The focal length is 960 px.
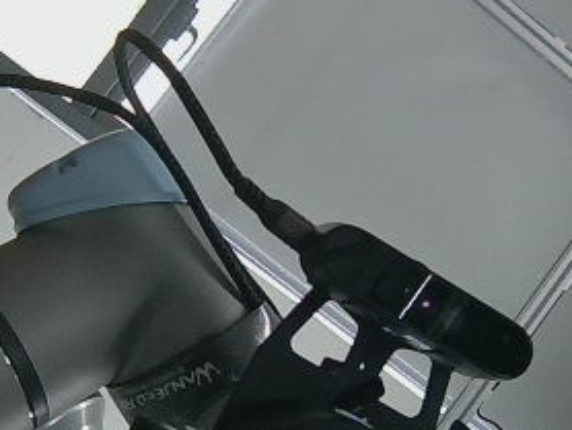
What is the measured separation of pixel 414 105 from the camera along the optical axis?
2.748 meters

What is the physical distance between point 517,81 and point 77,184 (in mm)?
2480

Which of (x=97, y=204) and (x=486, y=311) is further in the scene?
(x=97, y=204)

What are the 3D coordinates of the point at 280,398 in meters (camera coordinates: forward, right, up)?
(0.331, -0.002, -0.064)

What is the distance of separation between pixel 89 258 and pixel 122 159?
0.176 feet

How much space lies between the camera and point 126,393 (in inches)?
17.55

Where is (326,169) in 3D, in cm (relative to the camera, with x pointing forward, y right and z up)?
(270.5, 11.3, 12.5)

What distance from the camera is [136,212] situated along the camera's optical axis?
45.9 centimetres

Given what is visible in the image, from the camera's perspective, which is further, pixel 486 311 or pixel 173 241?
pixel 173 241

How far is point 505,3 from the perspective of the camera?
1.434 metres

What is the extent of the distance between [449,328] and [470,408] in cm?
113.8

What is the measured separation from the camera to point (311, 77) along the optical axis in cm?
271.1

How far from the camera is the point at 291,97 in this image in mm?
2702

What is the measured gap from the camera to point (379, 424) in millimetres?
346

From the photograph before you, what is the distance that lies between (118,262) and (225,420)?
0.141 m

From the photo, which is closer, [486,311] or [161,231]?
[486,311]

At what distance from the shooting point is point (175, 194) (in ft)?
1.544

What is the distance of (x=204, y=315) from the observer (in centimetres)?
44.9

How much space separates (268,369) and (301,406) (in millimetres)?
19

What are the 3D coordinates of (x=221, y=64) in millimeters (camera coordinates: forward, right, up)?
(2684, -178, 411)

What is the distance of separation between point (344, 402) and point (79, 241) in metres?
0.172
